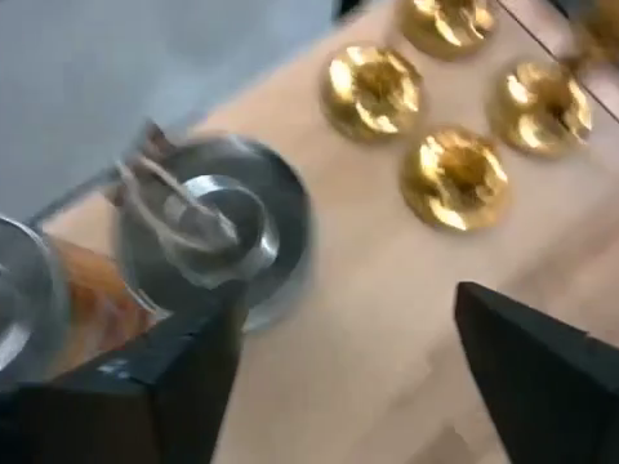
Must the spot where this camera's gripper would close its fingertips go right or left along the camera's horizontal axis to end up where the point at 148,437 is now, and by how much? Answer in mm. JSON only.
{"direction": "left", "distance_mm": 34}

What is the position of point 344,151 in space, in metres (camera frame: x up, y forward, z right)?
(0.049, 0.256, 0.022)

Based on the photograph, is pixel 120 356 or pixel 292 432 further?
pixel 292 432

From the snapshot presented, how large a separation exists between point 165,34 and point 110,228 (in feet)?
4.404

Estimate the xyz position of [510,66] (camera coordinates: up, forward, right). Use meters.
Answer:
(0.108, 0.271, 0.131)

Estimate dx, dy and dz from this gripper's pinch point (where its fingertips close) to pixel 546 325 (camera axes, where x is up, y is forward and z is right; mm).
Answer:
(2, -31, 34)

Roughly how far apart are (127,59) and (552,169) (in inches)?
55.26

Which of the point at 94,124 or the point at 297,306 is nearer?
the point at 297,306

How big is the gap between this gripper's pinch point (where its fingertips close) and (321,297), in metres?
0.138

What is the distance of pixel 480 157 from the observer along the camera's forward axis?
0.811 feet

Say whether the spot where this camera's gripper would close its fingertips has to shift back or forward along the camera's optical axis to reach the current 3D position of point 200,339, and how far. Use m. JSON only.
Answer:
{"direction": "back", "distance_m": 0.033}

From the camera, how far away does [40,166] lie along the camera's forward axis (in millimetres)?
1270

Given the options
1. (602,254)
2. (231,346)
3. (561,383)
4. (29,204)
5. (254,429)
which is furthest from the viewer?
(29,204)

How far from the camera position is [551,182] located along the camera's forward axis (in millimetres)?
257

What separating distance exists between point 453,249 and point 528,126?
92mm

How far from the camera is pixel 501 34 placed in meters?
0.278

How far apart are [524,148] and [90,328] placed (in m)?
0.258

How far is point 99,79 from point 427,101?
135.1 cm

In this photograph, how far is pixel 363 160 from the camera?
25.5cm

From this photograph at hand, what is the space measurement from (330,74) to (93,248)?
173mm

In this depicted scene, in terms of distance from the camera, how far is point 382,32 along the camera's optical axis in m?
0.275

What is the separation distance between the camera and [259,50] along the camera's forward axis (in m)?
1.362

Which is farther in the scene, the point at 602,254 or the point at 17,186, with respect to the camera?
the point at 17,186

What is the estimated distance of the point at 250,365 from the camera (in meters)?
0.241

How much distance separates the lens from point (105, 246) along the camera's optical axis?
0.772 ft

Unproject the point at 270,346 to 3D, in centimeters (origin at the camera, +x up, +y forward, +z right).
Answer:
(-6.7, 24.4, -2.3)

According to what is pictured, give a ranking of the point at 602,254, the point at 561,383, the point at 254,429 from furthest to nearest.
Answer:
1. the point at 602,254
2. the point at 254,429
3. the point at 561,383
